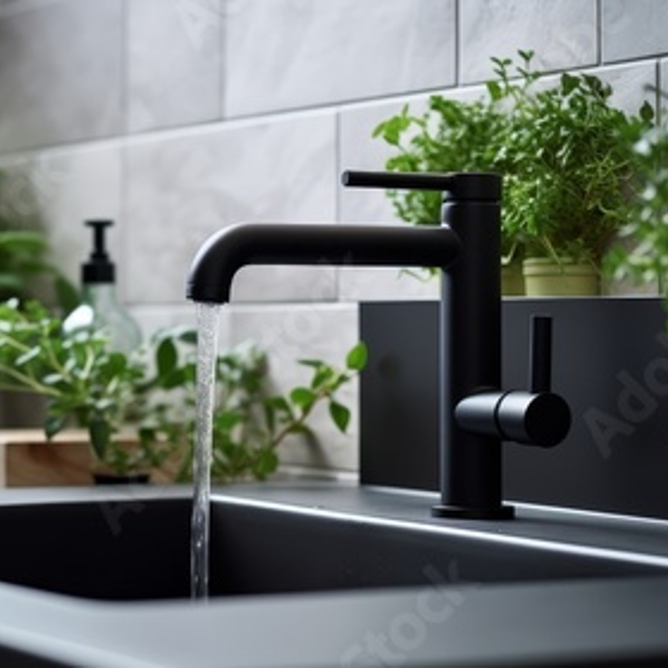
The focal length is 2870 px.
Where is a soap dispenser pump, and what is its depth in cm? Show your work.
Pixel: (103, 297)
Endpoints: (89, 220), (115, 349)
Apparent size = √((115 - 89)² + (349 - 220)²) = 132 px
True size ≈ 13.4 cm
Depth = focal length × true size / apparent size = 2870 × 13.4 / 132 = 291.3 cm
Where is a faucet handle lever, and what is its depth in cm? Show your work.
Pixel: (430, 182)
Endpoints: (342, 177), (499, 187)
Apparent size = √((499 - 342)² + (187 - 177)²) = 157 px
True size ≈ 12.5 cm
Depth = focal length × true size / apparent size = 2870 × 12.5 / 157 = 228.5 cm
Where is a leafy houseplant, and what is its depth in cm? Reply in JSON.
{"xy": [146, 392], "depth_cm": 281.5}
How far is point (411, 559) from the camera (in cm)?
219.4
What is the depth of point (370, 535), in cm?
223.2
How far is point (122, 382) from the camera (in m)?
2.734
